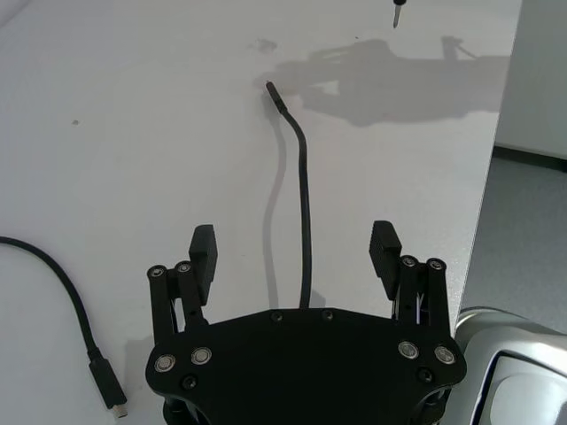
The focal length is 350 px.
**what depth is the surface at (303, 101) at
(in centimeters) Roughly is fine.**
Around 33 cm.

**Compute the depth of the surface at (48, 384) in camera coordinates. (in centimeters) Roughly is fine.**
Around 21 cm.

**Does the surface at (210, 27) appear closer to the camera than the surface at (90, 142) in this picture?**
No.

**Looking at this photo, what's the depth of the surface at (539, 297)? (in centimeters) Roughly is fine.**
Around 90 cm.

